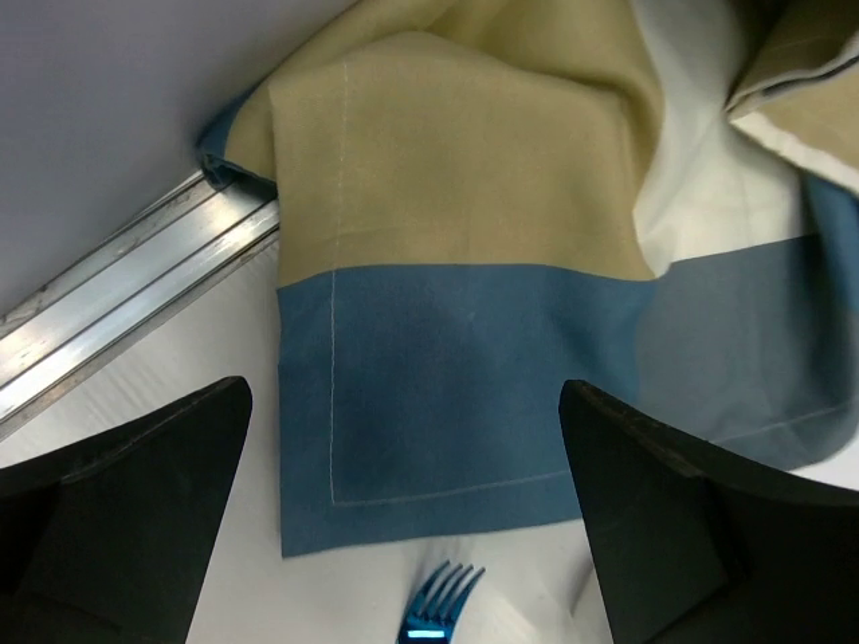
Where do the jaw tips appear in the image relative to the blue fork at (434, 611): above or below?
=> above
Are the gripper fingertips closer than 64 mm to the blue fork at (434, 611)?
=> no
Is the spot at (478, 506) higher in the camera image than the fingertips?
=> no
